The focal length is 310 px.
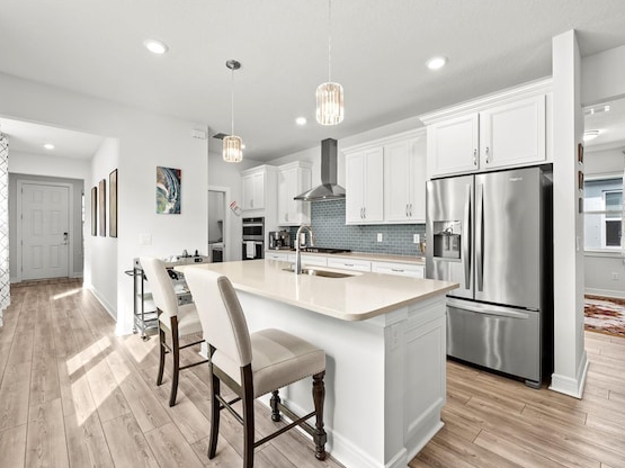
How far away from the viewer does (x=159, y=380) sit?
2382mm

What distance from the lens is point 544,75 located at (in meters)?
3.06

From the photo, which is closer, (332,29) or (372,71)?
(332,29)

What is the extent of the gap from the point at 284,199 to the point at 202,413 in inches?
157

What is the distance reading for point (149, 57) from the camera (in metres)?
2.61

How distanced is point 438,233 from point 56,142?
6.14m

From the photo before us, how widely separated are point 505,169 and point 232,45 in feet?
8.27

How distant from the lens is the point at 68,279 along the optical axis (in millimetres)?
7042

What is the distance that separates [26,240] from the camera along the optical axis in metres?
6.62

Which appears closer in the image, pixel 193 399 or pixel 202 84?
pixel 193 399

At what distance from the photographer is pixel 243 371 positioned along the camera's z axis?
138 centimetres

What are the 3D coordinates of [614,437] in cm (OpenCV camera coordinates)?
(177, 120, 193)

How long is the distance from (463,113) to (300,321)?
2.49 m

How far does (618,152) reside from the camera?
565cm

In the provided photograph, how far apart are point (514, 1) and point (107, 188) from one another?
4.97 m

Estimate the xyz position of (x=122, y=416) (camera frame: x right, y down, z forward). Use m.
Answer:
(-1.24, 1.19, 1.99)

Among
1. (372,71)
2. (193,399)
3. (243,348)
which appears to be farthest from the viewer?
(372,71)

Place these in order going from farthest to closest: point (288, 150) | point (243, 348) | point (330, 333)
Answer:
point (288, 150), point (330, 333), point (243, 348)

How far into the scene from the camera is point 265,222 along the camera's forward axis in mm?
5634

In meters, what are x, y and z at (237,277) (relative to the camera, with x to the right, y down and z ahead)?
(-0.50, 0.29, 2.06)

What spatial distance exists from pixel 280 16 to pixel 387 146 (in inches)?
89.0

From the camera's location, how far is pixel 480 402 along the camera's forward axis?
227cm

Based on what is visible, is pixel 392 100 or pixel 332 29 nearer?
pixel 332 29
